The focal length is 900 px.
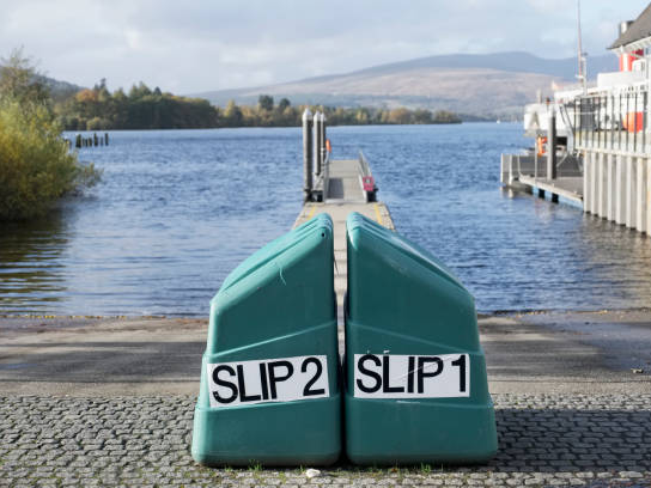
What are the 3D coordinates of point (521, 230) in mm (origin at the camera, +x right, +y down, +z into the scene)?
(6742, -474, 31173)

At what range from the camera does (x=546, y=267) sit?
2246cm

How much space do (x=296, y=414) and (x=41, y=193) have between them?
30519 mm

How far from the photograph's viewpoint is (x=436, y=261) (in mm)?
6265

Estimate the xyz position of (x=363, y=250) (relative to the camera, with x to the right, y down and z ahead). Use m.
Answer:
(0.24, 0.04, 5.72)

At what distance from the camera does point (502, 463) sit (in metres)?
5.76

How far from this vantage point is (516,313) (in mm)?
13856

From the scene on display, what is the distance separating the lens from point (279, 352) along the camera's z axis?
5.77m

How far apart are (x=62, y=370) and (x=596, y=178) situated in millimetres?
26972

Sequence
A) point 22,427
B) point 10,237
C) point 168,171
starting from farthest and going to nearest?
point 168,171
point 10,237
point 22,427

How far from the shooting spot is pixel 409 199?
148 ft

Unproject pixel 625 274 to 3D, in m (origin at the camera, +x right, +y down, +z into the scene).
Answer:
(6.79, 0.69, 20.50)

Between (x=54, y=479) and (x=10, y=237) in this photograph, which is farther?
(x=10, y=237)

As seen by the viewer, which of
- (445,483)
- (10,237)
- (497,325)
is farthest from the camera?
(10,237)

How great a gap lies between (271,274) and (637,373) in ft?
13.5

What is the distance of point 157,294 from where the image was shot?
1797 cm

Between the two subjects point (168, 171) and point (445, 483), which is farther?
point (168, 171)

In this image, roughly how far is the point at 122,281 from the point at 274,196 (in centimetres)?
2643

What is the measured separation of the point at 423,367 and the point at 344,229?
1547 cm

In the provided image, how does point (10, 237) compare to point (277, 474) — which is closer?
point (277, 474)

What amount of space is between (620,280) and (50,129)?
27.1m

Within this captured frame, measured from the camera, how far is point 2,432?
20.9 feet

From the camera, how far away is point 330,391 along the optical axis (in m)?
5.82
